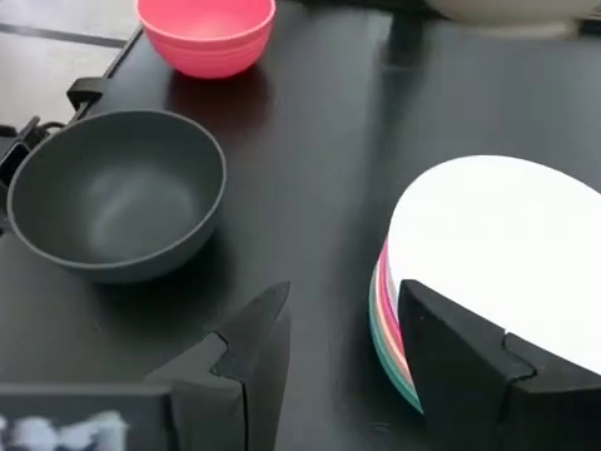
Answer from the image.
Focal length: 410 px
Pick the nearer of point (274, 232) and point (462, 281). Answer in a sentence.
Out of point (274, 232) and point (462, 281), closest to the camera is point (462, 281).

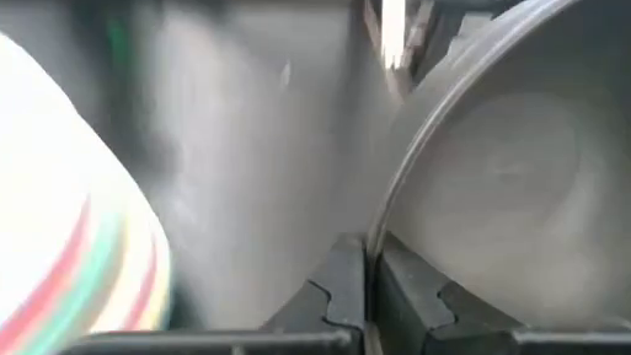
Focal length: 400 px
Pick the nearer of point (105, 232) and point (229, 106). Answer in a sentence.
Out of point (105, 232) and point (229, 106), closest to the camera is point (105, 232).

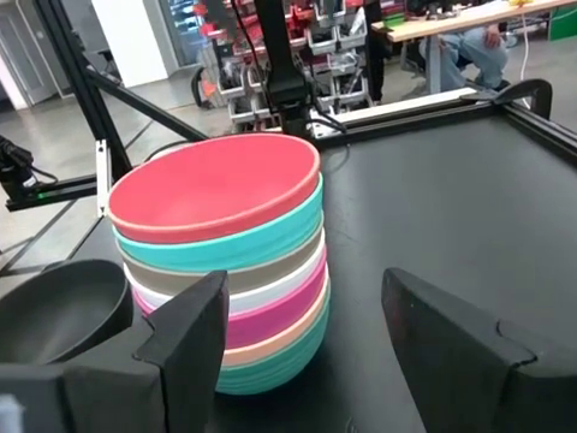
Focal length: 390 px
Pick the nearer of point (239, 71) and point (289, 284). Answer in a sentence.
Out of point (239, 71) and point (289, 284), closest to the camera is point (289, 284).

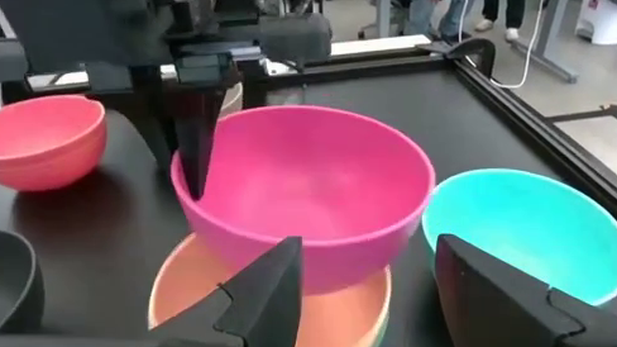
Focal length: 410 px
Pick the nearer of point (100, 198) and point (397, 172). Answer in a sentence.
Out of point (100, 198) and point (397, 172), closest to the camera is point (397, 172).

